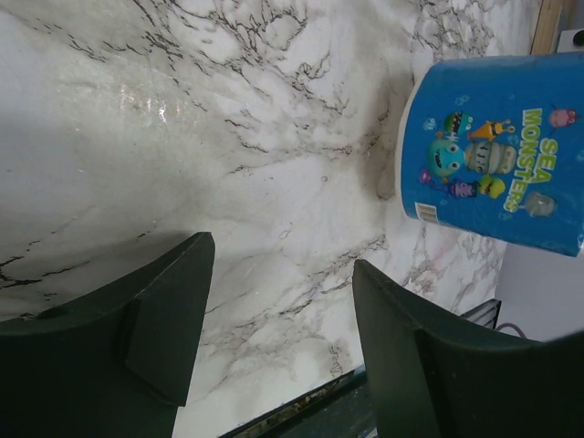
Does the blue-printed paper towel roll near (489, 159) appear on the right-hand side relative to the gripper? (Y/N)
Y.
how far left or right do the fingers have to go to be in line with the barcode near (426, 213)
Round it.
4 inches to the right.
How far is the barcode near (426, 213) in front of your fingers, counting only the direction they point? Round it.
Approximately 3 inches.
